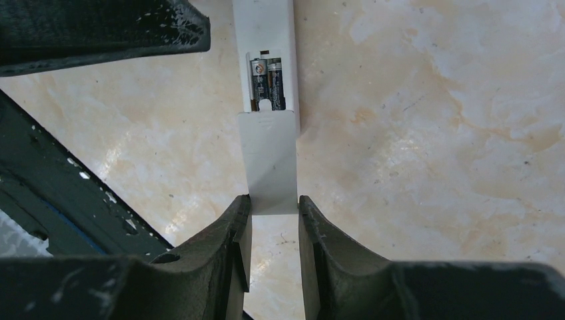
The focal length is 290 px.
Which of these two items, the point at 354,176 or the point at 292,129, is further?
the point at 354,176

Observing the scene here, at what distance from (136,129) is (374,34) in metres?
0.200

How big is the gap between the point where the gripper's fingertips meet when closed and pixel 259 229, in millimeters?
108

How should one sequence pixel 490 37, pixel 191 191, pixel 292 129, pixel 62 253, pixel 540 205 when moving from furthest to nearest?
pixel 62 253
pixel 191 191
pixel 540 205
pixel 490 37
pixel 292 129

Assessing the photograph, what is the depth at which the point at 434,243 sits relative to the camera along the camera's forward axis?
8.60 inches

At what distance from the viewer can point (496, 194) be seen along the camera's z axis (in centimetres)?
19.8

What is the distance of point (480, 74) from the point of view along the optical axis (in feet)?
0.583

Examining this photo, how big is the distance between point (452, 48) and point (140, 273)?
0.205 m

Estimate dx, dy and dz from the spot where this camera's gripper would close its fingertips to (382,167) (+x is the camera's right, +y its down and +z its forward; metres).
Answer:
(0.076, -0.017, 0.060)

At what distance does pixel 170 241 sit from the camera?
0.902 ft

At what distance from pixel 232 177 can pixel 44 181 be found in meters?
0.199

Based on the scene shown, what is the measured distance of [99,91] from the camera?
24.1 cm

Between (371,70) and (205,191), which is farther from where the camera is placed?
(205,191)

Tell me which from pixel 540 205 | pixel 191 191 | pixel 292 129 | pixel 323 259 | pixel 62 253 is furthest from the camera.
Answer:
pixel 62 253

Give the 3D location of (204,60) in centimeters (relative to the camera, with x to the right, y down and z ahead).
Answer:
(-5.8, -7.5, 21.3)

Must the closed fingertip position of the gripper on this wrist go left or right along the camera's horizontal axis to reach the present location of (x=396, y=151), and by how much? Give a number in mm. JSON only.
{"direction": "right", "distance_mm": 84}

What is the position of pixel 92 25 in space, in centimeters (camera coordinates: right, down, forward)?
(-6.4, -4.6, 9.6)

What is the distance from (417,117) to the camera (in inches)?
7.62

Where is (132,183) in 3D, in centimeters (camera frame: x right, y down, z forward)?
(-13.8, 2.0, 26.3)

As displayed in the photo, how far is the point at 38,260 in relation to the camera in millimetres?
34

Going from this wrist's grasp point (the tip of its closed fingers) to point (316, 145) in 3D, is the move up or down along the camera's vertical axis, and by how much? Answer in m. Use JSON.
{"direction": "up", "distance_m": 0.033}

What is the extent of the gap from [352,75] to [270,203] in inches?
4.23

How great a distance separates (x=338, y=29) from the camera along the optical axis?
0.187 meters

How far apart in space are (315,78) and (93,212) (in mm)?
249

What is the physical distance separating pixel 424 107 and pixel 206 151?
0.543 feet

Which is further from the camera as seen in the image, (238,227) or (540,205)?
(540,205)

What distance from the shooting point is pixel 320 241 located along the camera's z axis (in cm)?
8.7
